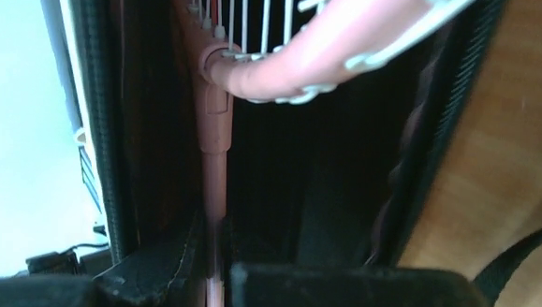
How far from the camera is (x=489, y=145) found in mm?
126

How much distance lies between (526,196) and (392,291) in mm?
108

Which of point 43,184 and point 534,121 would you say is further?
point 43,184

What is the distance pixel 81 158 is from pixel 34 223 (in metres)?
0.16

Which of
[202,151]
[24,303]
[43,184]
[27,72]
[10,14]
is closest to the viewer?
[24,303]

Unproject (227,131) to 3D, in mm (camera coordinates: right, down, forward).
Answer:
(-12, -6, 108)

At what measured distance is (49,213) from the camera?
755mm

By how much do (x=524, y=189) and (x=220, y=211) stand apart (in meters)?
0.09

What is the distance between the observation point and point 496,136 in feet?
0.41

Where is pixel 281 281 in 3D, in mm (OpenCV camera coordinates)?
(1, 11, 34)

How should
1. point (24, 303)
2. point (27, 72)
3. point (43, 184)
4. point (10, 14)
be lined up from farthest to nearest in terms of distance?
point (43, 184), point (27, 72), point (10, 14), point (24, 303)

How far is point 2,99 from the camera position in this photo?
2.048 feet

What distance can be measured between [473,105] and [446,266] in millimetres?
58

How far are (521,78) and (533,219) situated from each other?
0.04 m

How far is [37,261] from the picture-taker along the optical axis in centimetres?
46.7

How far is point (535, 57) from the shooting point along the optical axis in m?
0.11

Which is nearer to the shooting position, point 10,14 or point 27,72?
point 10,14

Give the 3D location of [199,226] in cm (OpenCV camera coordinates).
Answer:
(-2.0, 2.0, 10.8)

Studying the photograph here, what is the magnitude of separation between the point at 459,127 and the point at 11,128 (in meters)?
0.73

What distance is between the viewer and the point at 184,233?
102mm

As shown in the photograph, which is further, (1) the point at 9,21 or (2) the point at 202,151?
(1) the point at 9,21

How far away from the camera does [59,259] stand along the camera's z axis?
1.581ft

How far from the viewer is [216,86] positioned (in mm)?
100
